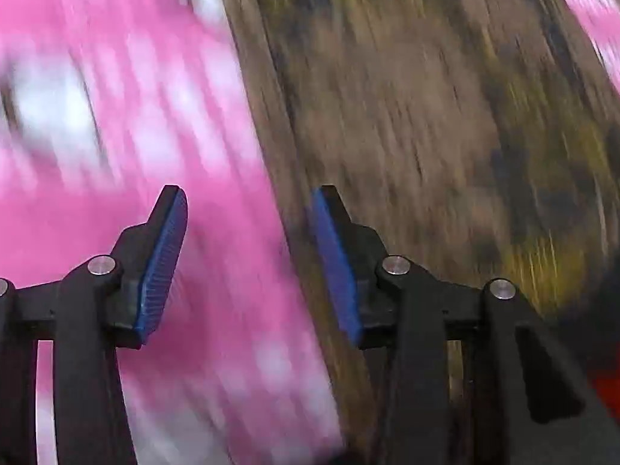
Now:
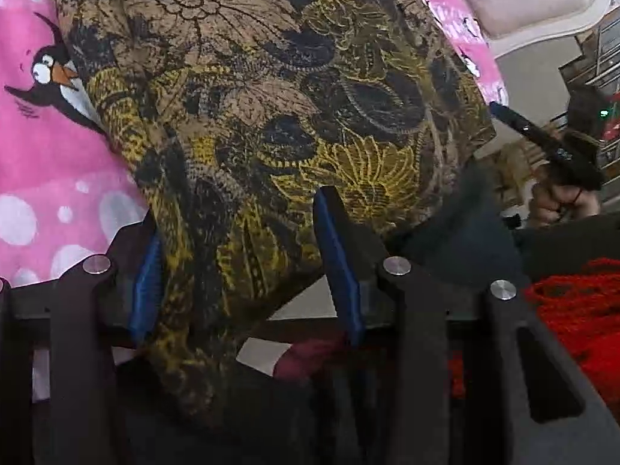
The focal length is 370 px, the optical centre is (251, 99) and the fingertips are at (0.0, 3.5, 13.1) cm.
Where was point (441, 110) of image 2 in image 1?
[609, 179]
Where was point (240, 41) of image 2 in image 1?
[453, 167]
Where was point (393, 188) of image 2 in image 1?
[561, 288]
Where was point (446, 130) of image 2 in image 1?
[613, 215]
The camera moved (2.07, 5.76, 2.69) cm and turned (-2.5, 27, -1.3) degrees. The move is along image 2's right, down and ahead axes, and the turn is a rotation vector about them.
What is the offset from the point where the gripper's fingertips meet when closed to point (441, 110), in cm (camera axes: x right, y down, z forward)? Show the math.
Match in image 1: (609, 179)
Lens distortion: too large to triangulate
Depth ≈ 26.7 cm
Right of the camera ≈ 15.2 cm
Down from the camera ≈ 0.9 cm
From the fingertips = (right, down, depth) - fingertips = (15.2, 0.9, 26.7) - (0.0, 3.5, 13.1) = (15.2, -2.6, 13.6) cm
Between the fingers? no
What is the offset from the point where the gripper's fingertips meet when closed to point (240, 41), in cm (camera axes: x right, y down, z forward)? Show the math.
Match in image 1: (453, 167)
Lens distortion: too large to triangulate
Depth ≈ 17.8 cm
Right of the camera = (x - centre x) × depth / focal length = (240 - 251) × 17.8 / 370 = -0.5 cm
Down from the camera = (y - centre y) × depth / focal length = (41 - 99) × 17.8 / 370 = -2.8 cm
From the fingertips = (right, down, depth) - fingertips = (-0.5, -2.8, 17.8) - (0.0, 3.5, 13.1) = (-0.5, -6.3, 4.7) cm
Between the fingers? no
